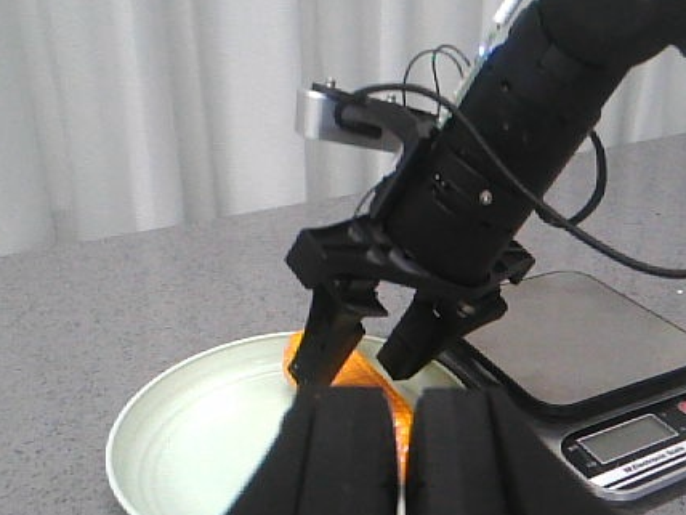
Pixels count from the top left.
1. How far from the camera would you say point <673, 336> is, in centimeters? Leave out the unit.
49
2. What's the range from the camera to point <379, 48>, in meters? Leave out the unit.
0.82
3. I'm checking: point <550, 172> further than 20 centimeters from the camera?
yes
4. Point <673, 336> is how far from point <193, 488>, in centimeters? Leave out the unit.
31
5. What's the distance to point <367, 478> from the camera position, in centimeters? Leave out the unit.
9
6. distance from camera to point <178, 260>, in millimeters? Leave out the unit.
705
